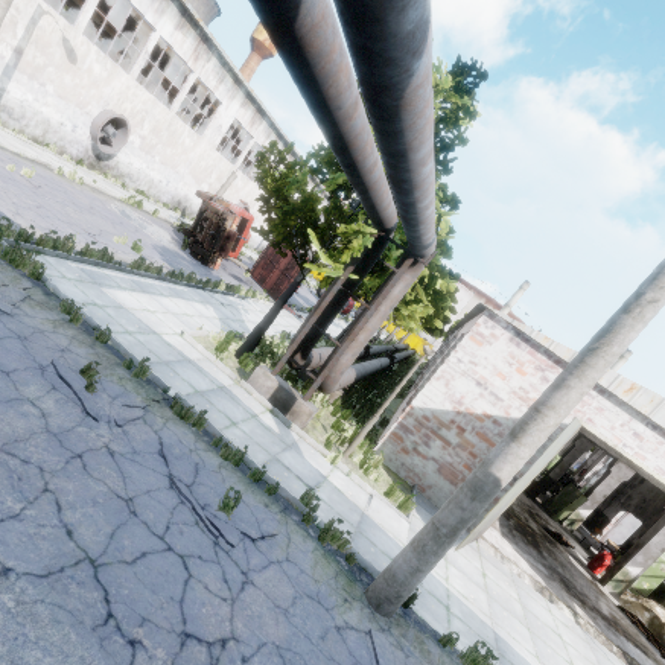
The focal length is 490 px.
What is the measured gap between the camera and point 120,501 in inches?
209

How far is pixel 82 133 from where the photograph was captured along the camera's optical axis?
24.7m

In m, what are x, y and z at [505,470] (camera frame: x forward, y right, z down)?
(6.61, 2.24, 1.84)

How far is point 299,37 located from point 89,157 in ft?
86.8

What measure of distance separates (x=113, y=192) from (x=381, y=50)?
25.6m

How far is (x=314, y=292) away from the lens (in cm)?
5528

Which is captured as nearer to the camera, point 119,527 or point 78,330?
point 119,527

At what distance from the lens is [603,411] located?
12713mm

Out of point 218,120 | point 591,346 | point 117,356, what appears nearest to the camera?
point 591,346

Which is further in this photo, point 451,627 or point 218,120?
point 218,120

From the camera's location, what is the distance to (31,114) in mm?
21695

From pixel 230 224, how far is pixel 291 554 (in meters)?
19.0

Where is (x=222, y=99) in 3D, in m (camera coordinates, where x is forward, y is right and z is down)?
(32.65, -7.48, -15.46)

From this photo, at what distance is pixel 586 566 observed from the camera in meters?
18.9

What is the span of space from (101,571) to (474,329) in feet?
36.1

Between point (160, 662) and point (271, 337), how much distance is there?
13.4 m

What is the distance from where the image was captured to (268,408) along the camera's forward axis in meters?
11.3

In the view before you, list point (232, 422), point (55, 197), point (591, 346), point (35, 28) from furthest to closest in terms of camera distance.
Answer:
1. point (35, 28)
2. point (55, 197)
3. point (232, 422)
4. point (591, 346)

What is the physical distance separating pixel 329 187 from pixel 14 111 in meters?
17.8

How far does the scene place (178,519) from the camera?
572 cm

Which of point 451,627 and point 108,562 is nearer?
point 108,562

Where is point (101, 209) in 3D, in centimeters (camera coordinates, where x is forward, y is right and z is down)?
(1923, -951, -500)

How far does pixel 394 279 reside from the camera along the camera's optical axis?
37.1 feet
